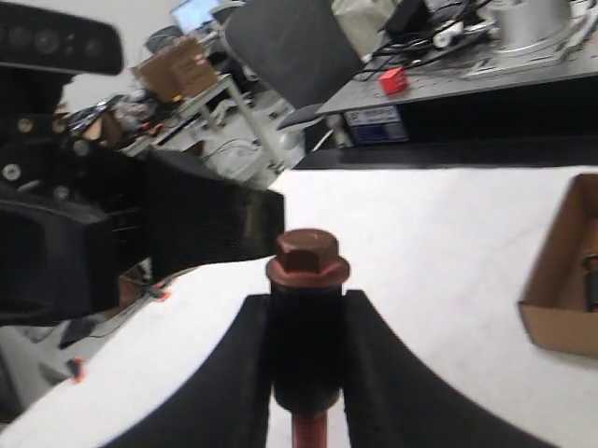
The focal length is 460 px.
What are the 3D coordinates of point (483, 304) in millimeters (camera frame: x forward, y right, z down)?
(406, 158, 88)

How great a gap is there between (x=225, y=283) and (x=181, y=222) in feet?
1.572

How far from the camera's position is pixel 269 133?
10.684ft

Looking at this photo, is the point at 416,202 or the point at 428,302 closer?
the point at 428,302

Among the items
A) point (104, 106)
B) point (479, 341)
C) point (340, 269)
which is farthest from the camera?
point (104, 106)

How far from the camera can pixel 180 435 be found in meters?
0.064

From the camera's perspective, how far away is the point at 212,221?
7.45 inches

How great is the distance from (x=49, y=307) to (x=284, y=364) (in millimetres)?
80

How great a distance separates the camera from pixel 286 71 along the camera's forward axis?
158.2cm

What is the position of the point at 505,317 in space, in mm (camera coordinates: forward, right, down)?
(383, 168, 94)

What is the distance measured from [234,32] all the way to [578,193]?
1309 millimetres

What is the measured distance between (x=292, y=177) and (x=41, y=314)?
71.6 cm

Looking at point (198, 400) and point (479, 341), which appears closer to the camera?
point (198, 400)

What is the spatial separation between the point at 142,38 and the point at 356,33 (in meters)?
1.647

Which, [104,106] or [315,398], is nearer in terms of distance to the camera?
[315,398]

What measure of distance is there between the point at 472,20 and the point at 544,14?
16.2cm

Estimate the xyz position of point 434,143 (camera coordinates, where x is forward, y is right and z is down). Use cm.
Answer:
(71.1, 20.4, -9.4)

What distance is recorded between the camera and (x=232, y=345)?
88mm

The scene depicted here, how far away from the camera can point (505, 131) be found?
24.90 inches

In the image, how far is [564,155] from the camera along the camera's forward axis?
1.750 ft

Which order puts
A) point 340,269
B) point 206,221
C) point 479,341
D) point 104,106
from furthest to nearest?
1. point 104,106
2. point 479,341
3. point 206,221
4. point 340,269

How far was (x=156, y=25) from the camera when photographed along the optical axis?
356.8 cm

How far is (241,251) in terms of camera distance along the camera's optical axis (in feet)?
0.627
